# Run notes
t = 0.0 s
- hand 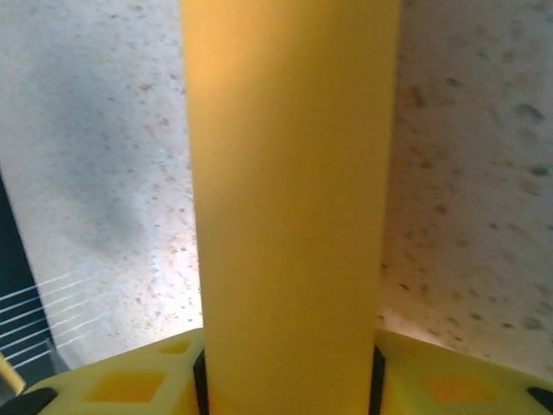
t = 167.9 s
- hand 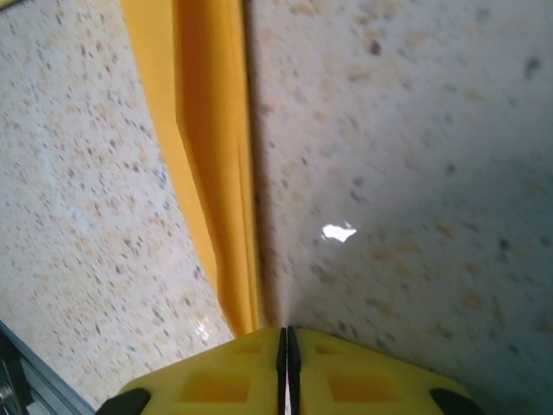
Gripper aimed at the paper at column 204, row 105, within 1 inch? No
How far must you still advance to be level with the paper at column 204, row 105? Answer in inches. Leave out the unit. 0.7
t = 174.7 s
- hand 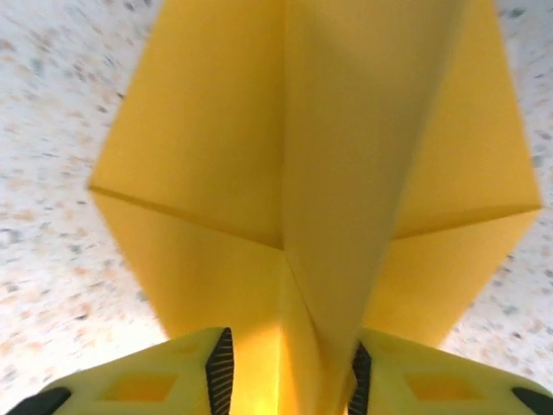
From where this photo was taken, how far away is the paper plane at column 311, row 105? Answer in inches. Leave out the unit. 3.6
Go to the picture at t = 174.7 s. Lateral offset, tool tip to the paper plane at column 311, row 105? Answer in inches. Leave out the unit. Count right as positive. +0.2
